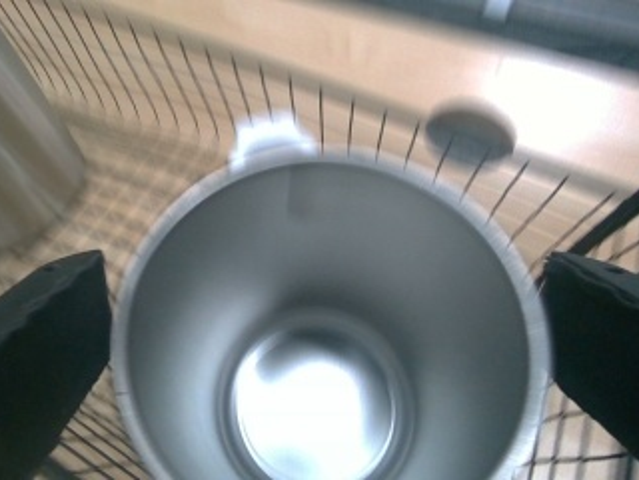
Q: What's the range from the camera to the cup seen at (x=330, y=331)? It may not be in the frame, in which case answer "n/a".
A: 12.2 cm
